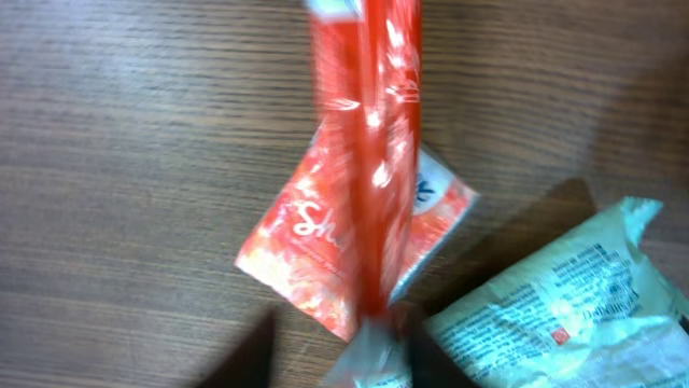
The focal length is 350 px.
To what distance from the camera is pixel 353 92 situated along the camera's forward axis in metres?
0.09

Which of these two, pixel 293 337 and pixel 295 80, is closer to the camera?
pixel 295 80

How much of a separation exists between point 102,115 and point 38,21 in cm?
4.2

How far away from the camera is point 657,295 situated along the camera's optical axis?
0.372 feet

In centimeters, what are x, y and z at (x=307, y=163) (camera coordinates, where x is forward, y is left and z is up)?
(11.7, 1.1, 1.0)

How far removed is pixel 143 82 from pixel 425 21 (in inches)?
4.42

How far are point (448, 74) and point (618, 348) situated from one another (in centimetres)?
11.1

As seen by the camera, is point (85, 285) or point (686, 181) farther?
point (85, 285)

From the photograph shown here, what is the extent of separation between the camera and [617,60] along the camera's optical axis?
12.3 cm

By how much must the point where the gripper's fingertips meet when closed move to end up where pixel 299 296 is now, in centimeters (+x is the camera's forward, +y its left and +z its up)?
(3.0, 1.5, -0.2)

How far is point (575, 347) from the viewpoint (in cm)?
12.1

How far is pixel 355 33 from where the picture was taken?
84 mm

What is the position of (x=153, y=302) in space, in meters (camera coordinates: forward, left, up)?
(0.165, 0.089, -0.052)

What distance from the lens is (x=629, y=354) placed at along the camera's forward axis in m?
0.12

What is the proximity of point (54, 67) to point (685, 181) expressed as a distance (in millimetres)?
252

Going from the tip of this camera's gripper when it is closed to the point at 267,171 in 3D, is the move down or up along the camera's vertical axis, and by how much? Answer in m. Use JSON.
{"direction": "up", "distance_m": 0.044}

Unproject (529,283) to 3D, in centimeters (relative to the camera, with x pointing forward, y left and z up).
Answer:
(12.3, -6.7, -3.2)

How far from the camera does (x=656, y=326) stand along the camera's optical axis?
0.11 metres

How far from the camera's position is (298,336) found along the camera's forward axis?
162mm

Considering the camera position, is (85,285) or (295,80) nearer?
(295,80)

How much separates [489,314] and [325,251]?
65mm

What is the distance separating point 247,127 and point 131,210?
66 mm

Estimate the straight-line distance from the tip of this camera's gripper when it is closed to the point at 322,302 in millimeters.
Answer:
31

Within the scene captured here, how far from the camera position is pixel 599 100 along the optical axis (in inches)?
5.00

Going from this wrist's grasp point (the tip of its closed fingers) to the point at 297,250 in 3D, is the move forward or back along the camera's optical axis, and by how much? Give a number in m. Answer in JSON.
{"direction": "forward", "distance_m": 0.027}
